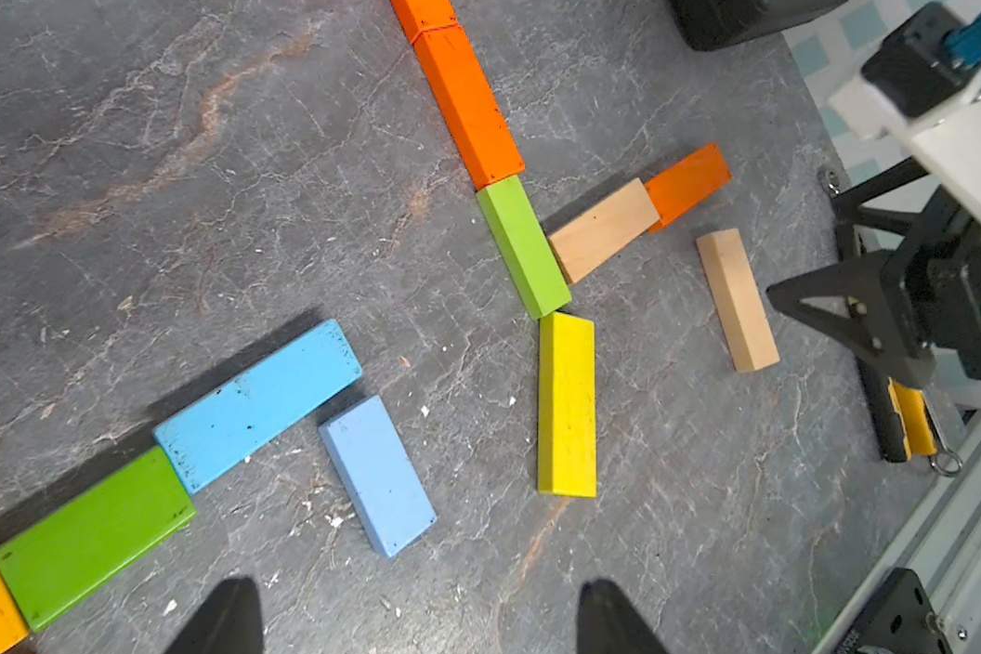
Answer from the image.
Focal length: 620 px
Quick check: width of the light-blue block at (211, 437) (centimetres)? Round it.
3 cm
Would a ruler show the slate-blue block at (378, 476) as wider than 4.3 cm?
no
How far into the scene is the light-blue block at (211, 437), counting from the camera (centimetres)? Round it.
25 cm
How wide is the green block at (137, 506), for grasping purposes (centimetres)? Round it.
3 cm
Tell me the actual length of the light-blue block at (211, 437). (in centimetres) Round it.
8 cm
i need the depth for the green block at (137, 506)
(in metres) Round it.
0.23 m
